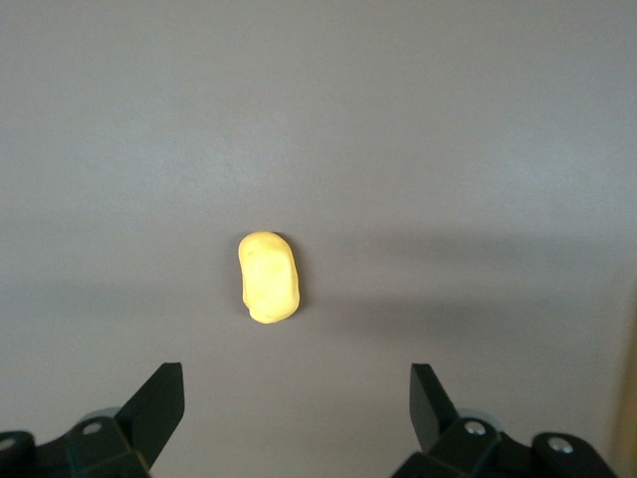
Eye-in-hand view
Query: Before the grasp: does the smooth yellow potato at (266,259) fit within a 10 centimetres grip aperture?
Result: Yep
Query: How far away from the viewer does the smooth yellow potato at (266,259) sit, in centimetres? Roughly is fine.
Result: 36 centimetres
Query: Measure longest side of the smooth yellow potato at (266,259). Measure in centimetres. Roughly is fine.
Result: 9 centimetres
